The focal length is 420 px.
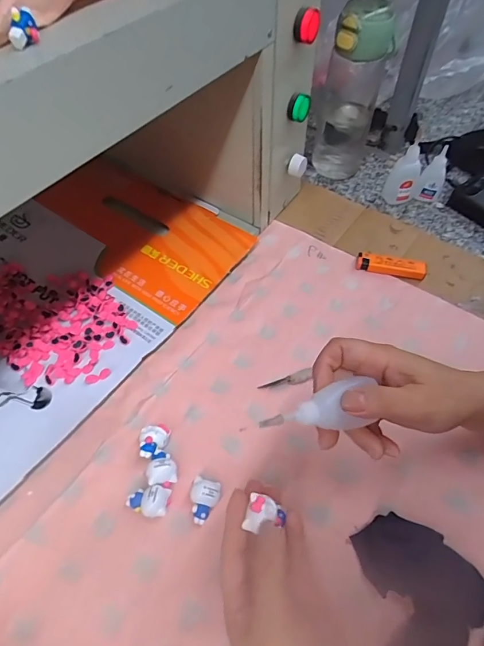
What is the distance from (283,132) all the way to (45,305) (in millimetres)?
334

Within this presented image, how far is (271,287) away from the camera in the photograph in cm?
49.7

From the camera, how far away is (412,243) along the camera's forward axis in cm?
53.2

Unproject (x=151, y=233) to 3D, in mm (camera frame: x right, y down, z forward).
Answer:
(-114, -112, 521)

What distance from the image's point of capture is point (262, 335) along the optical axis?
0.463 m

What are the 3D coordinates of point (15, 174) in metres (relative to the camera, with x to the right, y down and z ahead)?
(-0.129, -0.085, 0.238)

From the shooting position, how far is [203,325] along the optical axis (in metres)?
0.464

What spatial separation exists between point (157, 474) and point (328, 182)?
0.473 meters

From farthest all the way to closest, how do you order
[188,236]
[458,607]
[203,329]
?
[188,236] → [203,329] → [458,607]

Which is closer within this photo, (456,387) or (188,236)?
(456,387)

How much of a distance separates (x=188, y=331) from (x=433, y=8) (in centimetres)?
57.2

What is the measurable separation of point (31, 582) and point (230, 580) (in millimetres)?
169

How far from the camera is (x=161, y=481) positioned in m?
0.352

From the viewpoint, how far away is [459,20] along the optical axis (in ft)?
2.009

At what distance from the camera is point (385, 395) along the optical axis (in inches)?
10.78

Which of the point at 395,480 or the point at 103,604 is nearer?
the point at 103,604

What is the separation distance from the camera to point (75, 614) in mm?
312

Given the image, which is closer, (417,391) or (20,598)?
(417,391)

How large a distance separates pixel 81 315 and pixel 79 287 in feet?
0.137

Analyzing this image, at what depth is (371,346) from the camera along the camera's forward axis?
299mm

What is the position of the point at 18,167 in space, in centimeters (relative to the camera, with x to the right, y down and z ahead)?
(-12.8, -8.9, 23.8)

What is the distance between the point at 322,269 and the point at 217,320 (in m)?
0.149

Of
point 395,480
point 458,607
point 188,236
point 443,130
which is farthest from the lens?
point 443,130
